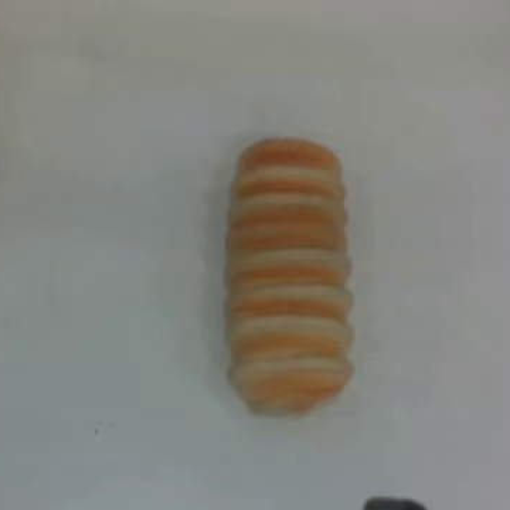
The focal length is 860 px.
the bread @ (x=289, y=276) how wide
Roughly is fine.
About 6 cm.

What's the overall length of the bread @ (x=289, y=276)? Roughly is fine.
About 14 cm.

